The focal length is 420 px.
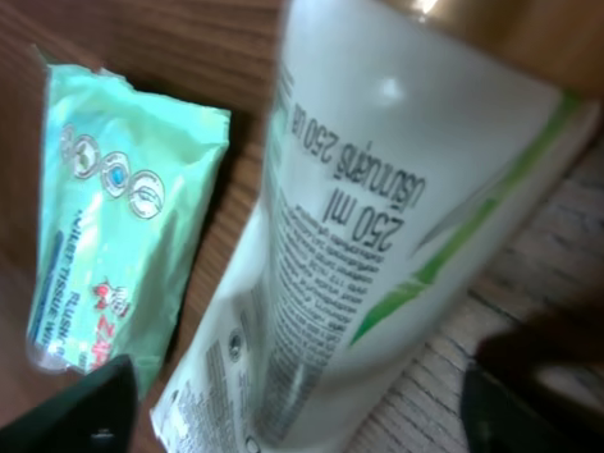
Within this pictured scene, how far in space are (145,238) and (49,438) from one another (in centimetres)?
7.3

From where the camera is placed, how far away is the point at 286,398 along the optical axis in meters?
0.078

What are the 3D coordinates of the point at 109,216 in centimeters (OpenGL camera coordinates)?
(-6.2, 0.3, -13.2)

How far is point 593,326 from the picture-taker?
8.1 centimetres

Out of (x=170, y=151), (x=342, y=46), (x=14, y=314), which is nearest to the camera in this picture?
(x=342, y=46)

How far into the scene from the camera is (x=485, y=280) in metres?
0.091

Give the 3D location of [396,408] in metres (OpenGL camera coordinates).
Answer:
(0.025, -0.049, -0.111)

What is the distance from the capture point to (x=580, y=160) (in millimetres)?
77

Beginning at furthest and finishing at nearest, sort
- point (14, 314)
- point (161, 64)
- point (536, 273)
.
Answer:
point (14, 314), point (161, 64), point (536, 273)

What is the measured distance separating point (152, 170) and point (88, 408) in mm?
71

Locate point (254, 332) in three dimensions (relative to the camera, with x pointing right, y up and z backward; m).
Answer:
(-0.010, -0.023, -0.090)

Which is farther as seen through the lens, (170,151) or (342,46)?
(170,151)

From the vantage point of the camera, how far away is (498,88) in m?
0.046

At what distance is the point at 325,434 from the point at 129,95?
109 mm

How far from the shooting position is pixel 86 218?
0.136 meters

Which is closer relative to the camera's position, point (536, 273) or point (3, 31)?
point (536, 273)

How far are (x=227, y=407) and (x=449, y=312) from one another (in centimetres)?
5.9

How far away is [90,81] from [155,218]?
5.3cm

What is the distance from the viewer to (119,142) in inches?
5.05

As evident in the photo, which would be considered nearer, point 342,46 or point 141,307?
point 342,46

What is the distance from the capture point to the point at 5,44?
21.9 cm

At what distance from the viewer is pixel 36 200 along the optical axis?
0.755 feet
